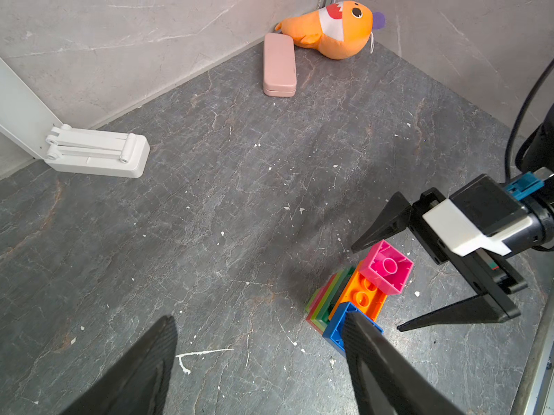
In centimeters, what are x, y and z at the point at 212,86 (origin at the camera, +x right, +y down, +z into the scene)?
(-13.8, -24.0, 47.4)

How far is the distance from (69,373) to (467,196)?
16.73 inches

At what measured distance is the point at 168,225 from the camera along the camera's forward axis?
34.3cm

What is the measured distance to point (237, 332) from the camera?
304 millimetres

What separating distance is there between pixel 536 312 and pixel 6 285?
29.36 inches

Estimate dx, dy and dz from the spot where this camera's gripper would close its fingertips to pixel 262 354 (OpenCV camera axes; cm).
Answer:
(-1.2, 12.7, 20.2)

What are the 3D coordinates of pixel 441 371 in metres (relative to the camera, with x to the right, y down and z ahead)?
(0.213, 0.200, 0.327)

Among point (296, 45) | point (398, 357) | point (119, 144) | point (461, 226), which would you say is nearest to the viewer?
point (398, 357)

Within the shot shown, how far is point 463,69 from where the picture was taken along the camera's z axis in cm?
60.6

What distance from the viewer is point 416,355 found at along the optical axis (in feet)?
1.082

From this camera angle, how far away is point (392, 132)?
497 millimetres

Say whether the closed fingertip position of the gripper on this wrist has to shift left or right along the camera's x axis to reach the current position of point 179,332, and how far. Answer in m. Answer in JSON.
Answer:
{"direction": "left", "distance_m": 0.117}

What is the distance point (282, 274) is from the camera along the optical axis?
343 mm

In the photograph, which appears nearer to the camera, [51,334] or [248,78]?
[51,334]

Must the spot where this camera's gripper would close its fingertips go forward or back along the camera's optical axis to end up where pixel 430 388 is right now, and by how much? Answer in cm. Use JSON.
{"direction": "back", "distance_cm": 3.1}

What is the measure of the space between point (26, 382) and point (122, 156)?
0.909 feet

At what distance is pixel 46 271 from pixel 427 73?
3.004 ft

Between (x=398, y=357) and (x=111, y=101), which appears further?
(x=111, y=101)

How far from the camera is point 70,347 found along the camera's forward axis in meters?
0.267

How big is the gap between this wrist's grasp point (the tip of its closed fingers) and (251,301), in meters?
0.238

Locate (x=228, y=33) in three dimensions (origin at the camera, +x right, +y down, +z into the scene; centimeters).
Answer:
(-11.3, -37.1, 50.7)

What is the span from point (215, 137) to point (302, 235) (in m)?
0.229

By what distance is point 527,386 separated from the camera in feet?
1.112

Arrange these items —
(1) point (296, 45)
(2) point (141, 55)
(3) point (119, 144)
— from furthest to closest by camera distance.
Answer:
(1) point (296, 45) → (2) point (141, 55) → (3) point (119, 144)

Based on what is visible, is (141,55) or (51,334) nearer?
(51,334)

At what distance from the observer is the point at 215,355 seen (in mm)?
290

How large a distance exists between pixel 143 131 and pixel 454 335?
0.574 metres
